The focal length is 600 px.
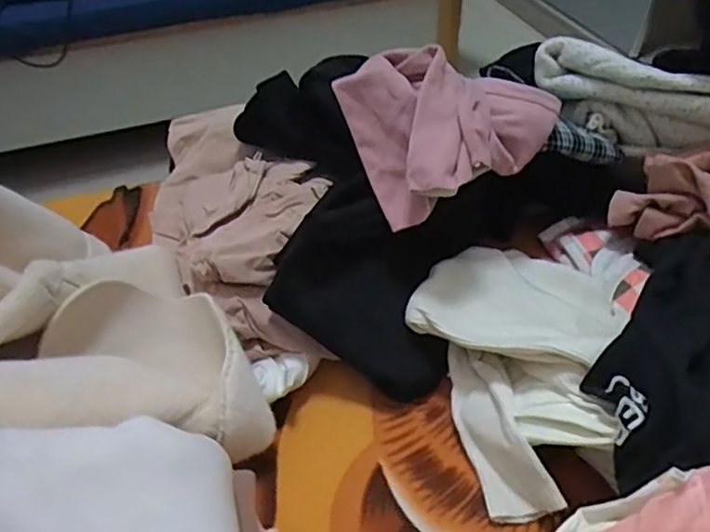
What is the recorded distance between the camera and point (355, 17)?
5.554ft

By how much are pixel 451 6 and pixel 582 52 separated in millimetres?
1116

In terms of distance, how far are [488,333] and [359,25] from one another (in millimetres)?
1367

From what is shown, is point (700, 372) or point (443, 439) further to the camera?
point (443, 439)

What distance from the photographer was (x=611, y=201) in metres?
0.669

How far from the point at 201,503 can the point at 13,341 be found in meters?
0.249

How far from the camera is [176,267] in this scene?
0.662 m

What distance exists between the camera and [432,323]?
566mm

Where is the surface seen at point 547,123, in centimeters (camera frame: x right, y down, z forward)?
(19.5, -14.5, 60.3)

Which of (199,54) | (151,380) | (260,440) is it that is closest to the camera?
(151,380)

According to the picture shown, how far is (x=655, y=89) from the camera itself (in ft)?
2.054

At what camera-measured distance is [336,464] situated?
1.780 ft

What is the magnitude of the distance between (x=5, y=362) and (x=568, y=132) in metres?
0.577

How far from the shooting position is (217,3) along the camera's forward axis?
1.503 meters

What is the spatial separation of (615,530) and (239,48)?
5.113 ft

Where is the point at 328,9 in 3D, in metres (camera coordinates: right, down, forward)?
(-0.075, -0.711, 1.652)

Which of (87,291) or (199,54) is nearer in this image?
(87,291)

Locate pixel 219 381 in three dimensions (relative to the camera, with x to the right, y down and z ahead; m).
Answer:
(-0.115, 0.098, 0.506)

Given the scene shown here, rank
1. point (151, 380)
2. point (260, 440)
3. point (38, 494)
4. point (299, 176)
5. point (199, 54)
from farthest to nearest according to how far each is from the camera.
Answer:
1. point (199, 54)
2. point (299, 176)
3. point (260, 440)
4. point (151, 380)
5. point (38, 494)

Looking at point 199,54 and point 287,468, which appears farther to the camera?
point 199,54

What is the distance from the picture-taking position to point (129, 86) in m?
1.508

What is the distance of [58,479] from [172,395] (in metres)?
0.158

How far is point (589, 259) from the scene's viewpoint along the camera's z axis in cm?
67.8
